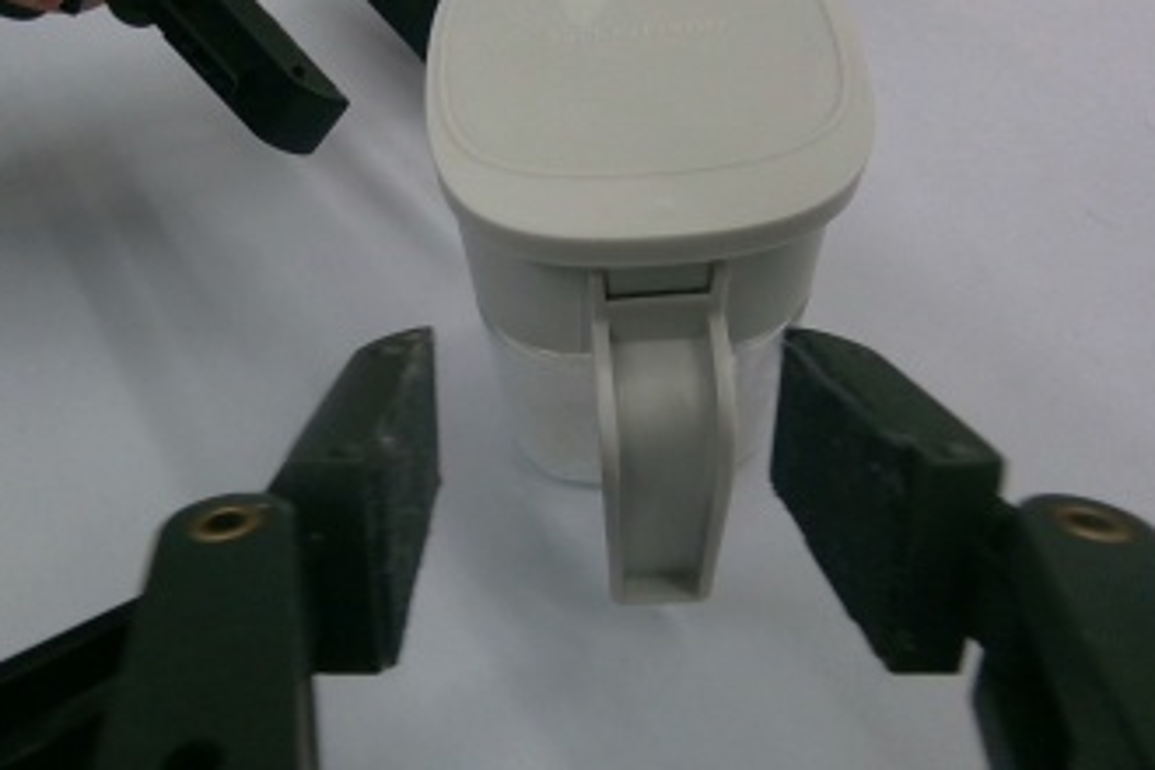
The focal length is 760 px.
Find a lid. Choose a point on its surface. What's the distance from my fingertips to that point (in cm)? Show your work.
Where the fingertips would meet: pixel (607, 407), depth ≈ 11.2 cm
Lid: pixel (649, 110), depth ≈ 12.9 cm
Forward = object depth − fingertip depth = 12.9 − 11.2 = 1.7 cm
Right of the fingertips ≈ 0.8 cm
Down from the fingertips ≈ -4.9 cm
Total distance = √(forward² + right² + down²) = √(1.7² + 0.8² + (-4.9)²) = 5.2 cm
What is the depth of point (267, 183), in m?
0.295
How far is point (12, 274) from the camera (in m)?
0.283
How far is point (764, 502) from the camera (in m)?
0.202
